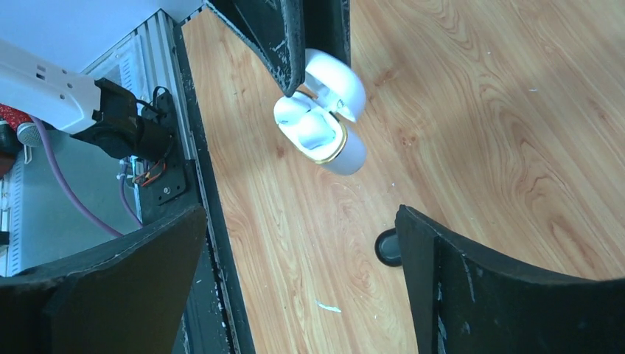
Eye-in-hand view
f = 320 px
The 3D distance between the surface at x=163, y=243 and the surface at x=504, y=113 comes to 357 millimetres.
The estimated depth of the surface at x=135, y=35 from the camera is 662 millimetres.
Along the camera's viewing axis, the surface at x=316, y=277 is 380 millimetres out.
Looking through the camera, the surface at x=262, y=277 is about 410 millimetres away.
